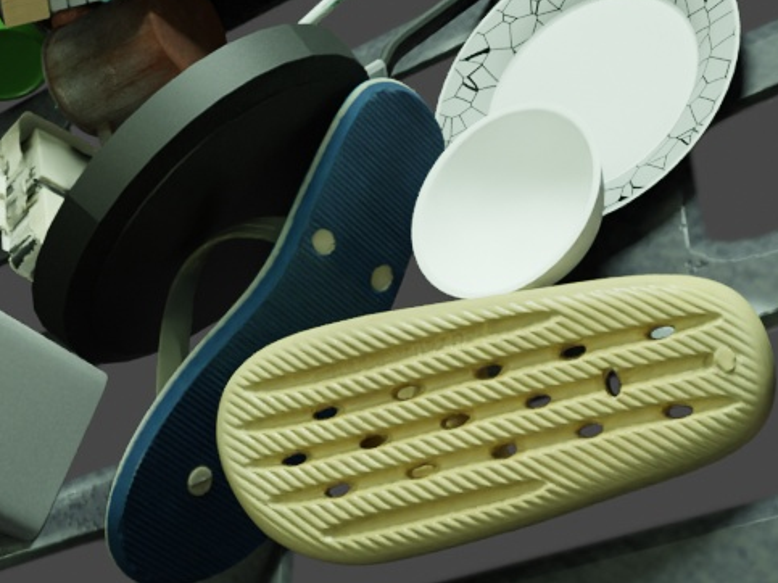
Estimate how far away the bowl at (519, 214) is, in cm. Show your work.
Edges: (415, 203), (603, 203)
Actual size parallel to the image plane ≈ 9.5 cm
Size in the image = 603 − 415 = 188 px
Focal length ≈ 1480 px
Depth = focal length × actual size / size in the image = 1480 × 9.5 / 188 = 74.8 cm
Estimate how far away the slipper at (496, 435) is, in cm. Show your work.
Edges: (222, 470), (773, 358)
Actual size parallel to the image plane ≈ 26.4 cm
Size in the image = √((773 − 222)² + (470 − 358)²) = 562 px
Depth = focal length × actual size / size in the image = 1480 × 26.4 / 562 = 69.5 cm
